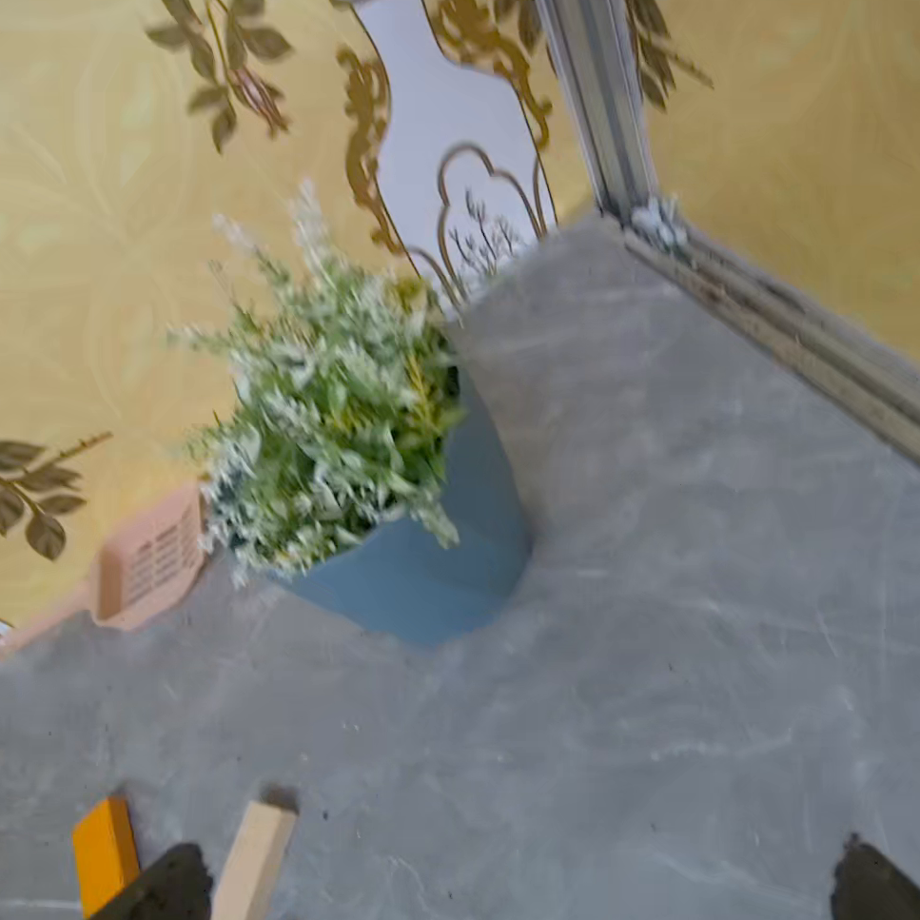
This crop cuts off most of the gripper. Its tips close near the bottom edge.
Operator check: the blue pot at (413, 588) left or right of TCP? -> left
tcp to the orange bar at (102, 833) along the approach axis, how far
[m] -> 0.198 m
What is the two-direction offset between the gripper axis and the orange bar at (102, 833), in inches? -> 9.6 in left, 9.5 in down
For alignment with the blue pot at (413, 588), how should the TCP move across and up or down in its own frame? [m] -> 0.044 m left, 0.074 m down
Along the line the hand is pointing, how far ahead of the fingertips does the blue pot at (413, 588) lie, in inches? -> 7.5 in
